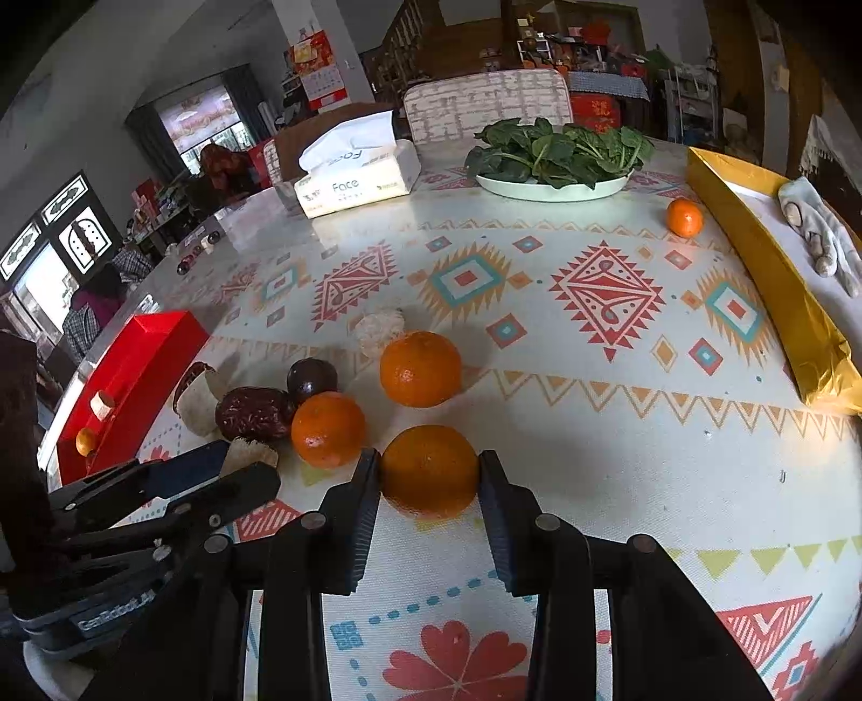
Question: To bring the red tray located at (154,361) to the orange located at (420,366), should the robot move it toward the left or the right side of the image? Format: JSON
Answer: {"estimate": "right"}

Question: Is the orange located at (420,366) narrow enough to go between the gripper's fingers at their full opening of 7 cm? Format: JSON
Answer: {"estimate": true}

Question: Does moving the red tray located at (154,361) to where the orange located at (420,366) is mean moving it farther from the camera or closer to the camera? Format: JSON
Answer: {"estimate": "closer"}

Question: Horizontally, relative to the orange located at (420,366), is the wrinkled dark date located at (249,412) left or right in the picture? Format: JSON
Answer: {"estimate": "left"}

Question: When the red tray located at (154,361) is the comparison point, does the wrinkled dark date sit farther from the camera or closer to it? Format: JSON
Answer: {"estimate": "closer"}

